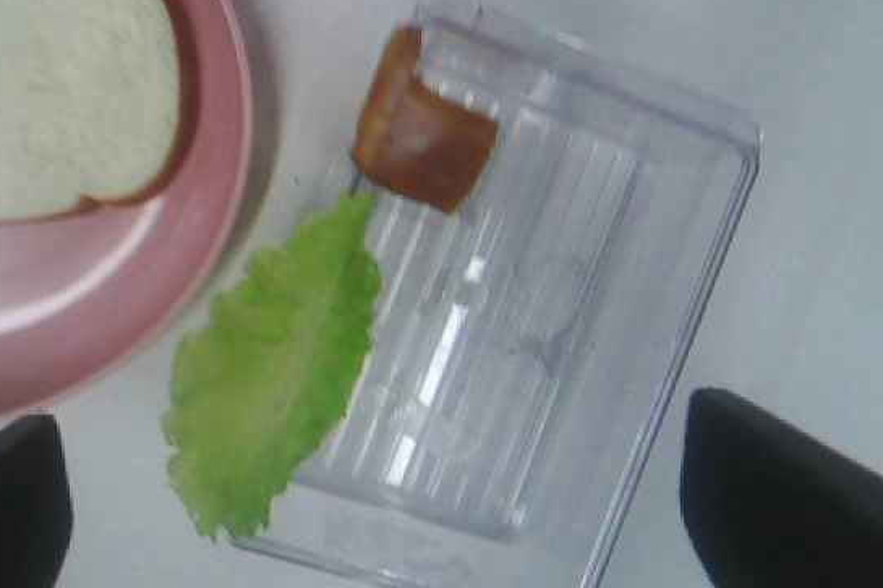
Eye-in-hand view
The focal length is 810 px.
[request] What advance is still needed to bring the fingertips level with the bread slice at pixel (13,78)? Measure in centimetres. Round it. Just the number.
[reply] 16
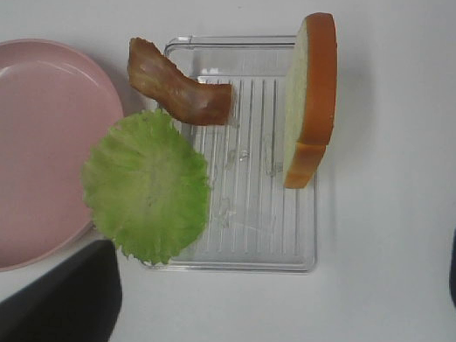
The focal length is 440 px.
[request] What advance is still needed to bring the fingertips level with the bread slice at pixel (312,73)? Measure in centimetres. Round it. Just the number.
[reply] 16
